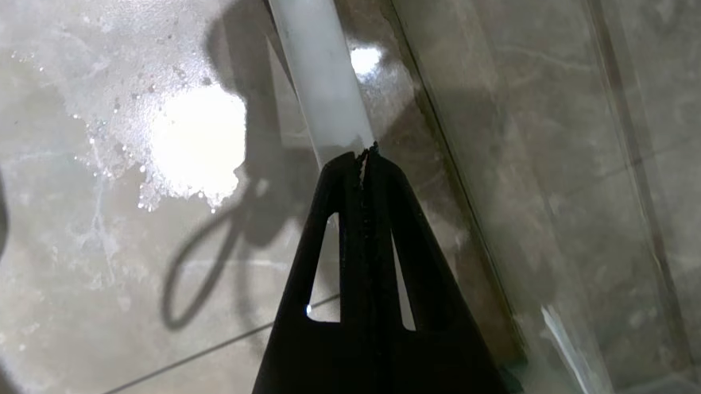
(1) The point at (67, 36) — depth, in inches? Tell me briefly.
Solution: The distance from the camera to the point at (67, 36) is 9.2 in.
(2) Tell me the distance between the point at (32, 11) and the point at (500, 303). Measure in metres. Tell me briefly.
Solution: The Euclidean distance from the point at (32, 11) to the point at (500, 303) measures 0.260 m.
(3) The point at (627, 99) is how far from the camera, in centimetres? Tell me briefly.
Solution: The distance between the lens and the point at (627, 99) is 26.0 cm.
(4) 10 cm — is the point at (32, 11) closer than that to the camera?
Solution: no
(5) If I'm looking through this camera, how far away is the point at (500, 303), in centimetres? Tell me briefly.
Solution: Looking through the camera, the point at (500, 303) is about 24.7 cm away.
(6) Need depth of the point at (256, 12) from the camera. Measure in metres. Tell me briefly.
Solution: The point at (256, 12) is at a depth of 0.242 m.
